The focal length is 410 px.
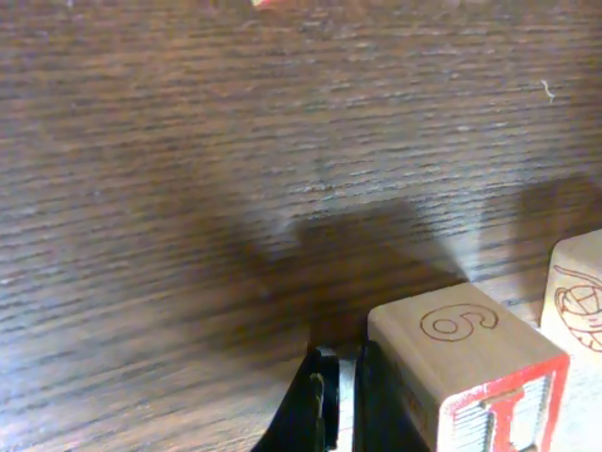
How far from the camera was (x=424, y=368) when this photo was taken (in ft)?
0.25

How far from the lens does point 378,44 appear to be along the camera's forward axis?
0.07 metres

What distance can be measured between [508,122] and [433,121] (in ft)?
0.07

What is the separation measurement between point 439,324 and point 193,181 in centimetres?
5.8

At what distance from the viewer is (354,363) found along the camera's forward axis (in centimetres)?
8.1

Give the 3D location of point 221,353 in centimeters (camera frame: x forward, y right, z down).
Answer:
(8.8, -1.7, 2.7)

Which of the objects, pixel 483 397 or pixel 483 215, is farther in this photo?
pixel 483 215

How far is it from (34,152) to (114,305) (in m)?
0.03

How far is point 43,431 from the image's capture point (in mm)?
83

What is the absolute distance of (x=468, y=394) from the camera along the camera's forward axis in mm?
70

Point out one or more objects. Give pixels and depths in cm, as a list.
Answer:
- tabletop (179,188): 7.4 cm

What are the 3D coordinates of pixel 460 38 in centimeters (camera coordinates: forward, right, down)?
(7.8, 3.2, -3.7)

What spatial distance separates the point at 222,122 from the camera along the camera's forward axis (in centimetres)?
7.2

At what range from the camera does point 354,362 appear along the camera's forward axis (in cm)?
8.1

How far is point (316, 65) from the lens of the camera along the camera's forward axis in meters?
0.07

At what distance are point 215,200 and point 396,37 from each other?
4.6 centimetres

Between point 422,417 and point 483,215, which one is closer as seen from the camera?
point 422,417
